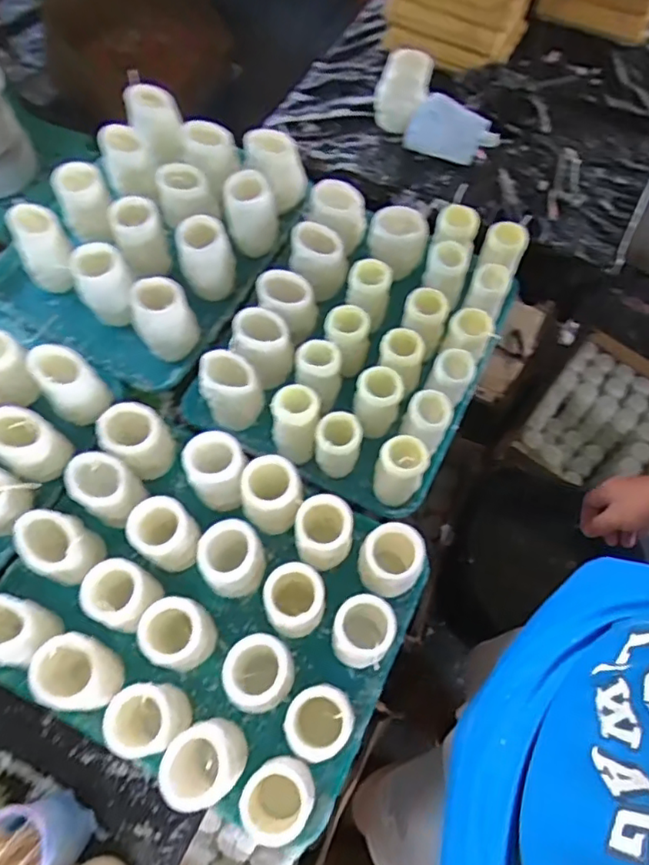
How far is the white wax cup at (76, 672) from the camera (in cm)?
59.1
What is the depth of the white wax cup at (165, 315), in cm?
75.6
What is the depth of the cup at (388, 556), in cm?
65.0
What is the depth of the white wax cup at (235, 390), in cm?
74.4
